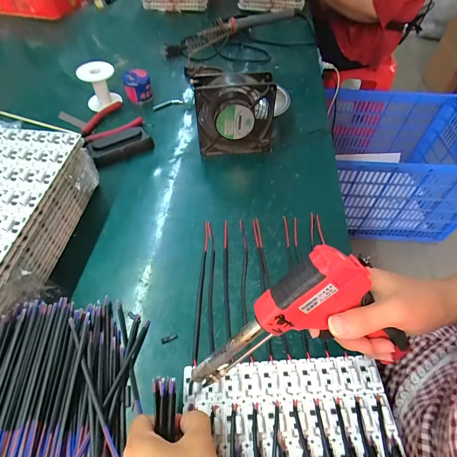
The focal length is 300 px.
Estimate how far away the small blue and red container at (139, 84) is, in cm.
58.9
